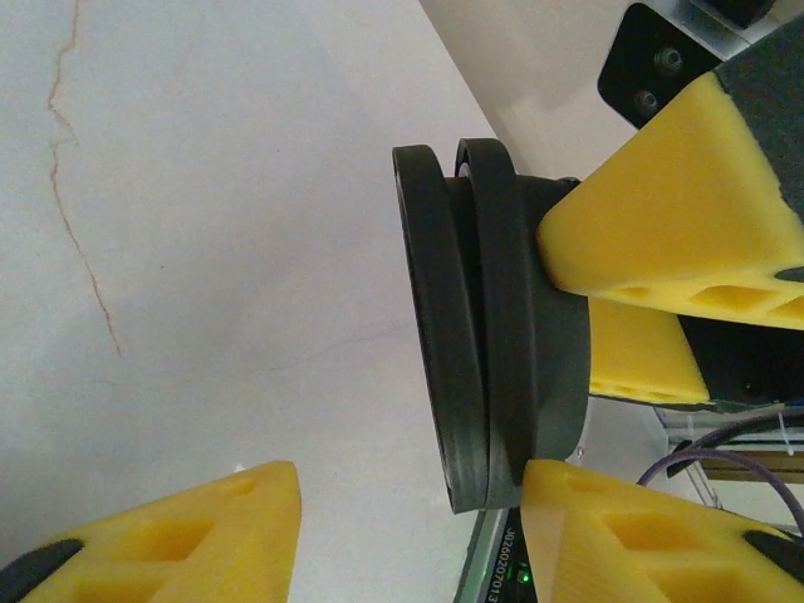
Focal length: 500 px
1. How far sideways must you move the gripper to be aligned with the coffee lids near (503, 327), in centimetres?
1.6 right
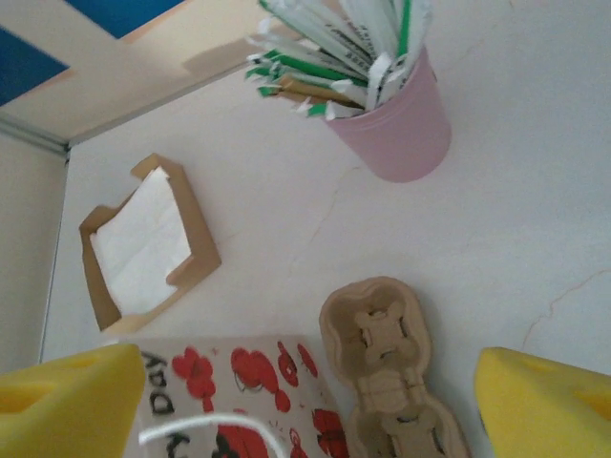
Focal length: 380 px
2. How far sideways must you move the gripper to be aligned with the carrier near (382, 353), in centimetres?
8.0 right
